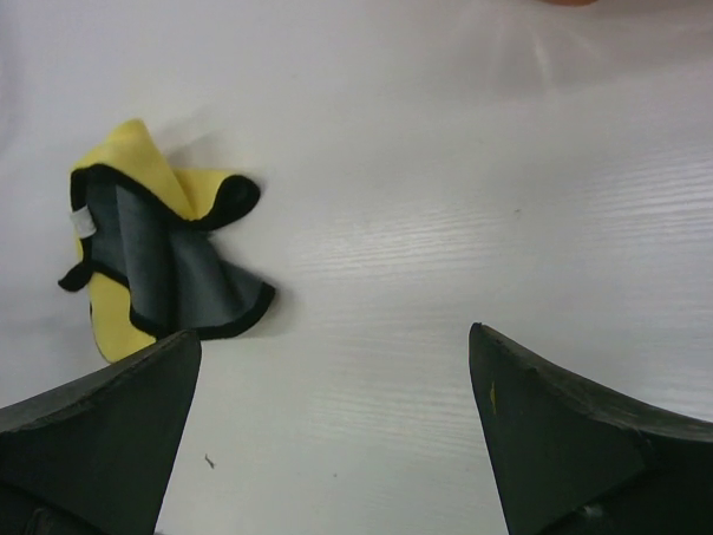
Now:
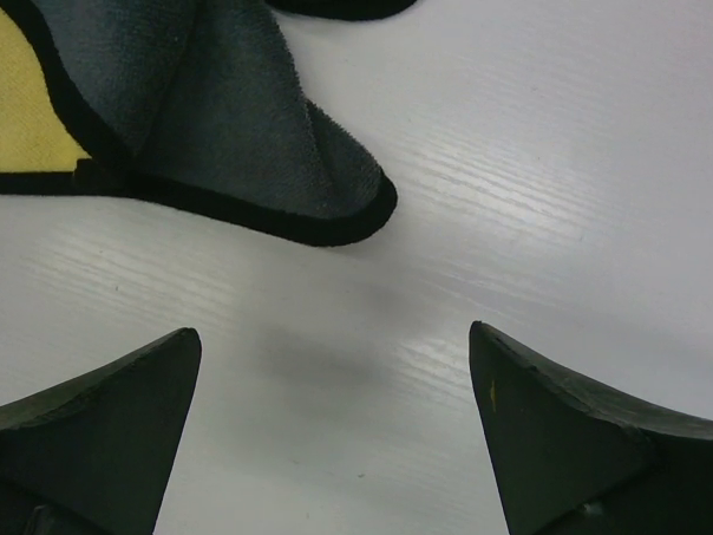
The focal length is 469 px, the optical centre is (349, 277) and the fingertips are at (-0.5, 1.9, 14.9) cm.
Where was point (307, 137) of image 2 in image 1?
[222, 282]
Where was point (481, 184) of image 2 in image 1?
[324, 267]
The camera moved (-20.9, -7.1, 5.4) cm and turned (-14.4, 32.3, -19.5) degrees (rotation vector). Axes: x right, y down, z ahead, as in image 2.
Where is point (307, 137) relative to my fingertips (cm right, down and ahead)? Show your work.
Same point in image 1: (222, 282)
Lens distortion: small
Without the rotation = (222, 282) rotated by (14.4, -32.3, 19.5) degrees = (-140, 10)
Parallax in x = -140 - 307 = -447 px
Pixels from centre = -140 - 349 = -489 px
Depth = (focal length · move right - pixels from centre · move ahead) / parallax = (469 · (-20.9) - (-489) · 5.4) / (-447) = (-9802.1 - (-2640.6)) / (-447) = -7161.5 / (-447) = 16.0 cm
Right of the camera = (x - centre x) · depth / focal length = (307 - 349) · 16.0 / 469 = -1.4 cm
Down from the camera = (y - centre y) · depth / focal length = (137 - 277) · 16.0 / 469 = -4.8 cm
Offset = (right, down, depth) - fingertips = (-1.4, -4.8, 16.0) - (-0.5, 1.9, 14.9) = (-0.9, -6.7, 1.1) cm
Between the fingers? no
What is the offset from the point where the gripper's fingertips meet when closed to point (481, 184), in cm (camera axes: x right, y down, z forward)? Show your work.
Same point in image 1: (324, 267)
Lens distortion: small
Without the rotation = (324, 267) rotated by (14.4, -32.3, 19.5) degrees = (43, 64)
Parallax in x = 43 - 481 = -438 px
Pixels from centre = 43 - 349 = -306 px
Depth = (focal length · move right - pixels from centre · move ahead) / parallax = (469 · (-20.9) - (-306) · 5.4) / (-438) = (-9802.1 - (-1652.4)) / (-438) = -8149.7 / (-438) = 18.6 cm
Right of the camera = (x - centre x) · depth / focal length = (481 - 349) · 18.6 / 469 = 5.2 cm
Down from the camera = (y - centre y) · depth / focal length = (184 - 277) · 18.6 / 469 = -3.7 cm
Offset = (right, down, depth) - fingertips = (5.2, -3.7, 18.6) - (-0.5, 1.9, 14.9) = (5.7, -5.6, 3.7) cm
Between the fingers? no
